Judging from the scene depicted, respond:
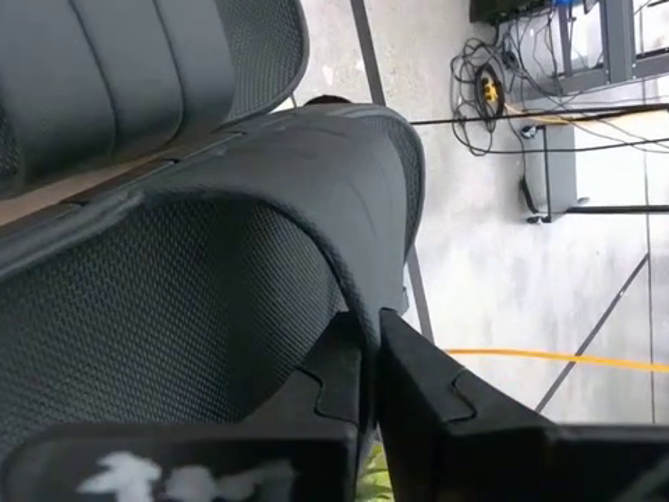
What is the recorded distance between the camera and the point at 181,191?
0.089 m

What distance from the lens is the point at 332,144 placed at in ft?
0.413

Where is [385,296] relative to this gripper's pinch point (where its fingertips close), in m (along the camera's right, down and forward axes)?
(0.006, -0.008, 0.003)

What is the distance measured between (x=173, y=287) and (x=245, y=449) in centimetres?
9.3

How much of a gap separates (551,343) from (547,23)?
1968mm

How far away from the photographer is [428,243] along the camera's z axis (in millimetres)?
2036

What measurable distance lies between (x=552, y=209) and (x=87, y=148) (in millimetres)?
2848

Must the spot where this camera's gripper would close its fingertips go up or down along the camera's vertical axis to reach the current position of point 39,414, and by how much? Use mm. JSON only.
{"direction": "down", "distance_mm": 19}

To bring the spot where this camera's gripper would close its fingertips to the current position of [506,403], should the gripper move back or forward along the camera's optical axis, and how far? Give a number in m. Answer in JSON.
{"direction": "back", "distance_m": 0.047}

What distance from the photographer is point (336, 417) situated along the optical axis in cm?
5.8

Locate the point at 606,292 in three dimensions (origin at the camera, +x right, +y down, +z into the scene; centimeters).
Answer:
(226.7, 34.3, 379.3)

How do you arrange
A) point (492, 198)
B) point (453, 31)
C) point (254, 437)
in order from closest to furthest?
point (254, 437) < point (453, 31) < point (492, 198)

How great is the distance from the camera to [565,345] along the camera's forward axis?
322.2cm

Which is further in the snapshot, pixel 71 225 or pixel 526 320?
pixel 526 320

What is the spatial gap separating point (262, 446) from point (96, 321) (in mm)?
91

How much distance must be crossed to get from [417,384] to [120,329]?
80mm

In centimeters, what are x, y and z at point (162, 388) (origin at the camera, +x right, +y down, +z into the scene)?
(-4.7, 3.7, 11.9)

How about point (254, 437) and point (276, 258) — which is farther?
point (276, 258)

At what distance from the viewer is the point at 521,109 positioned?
8.015 feet

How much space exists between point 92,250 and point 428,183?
1983 millimetres

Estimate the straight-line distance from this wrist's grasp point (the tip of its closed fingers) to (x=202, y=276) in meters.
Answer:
0.048

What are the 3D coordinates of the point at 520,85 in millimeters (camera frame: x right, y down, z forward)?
(982, -874, 2402)

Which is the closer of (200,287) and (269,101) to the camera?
(200,287)

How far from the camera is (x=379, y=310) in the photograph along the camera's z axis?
10.4cm

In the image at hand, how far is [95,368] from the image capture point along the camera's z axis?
10.9cm

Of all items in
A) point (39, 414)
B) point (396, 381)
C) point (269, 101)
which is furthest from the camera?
point (269, 101)

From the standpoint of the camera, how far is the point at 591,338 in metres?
3.581
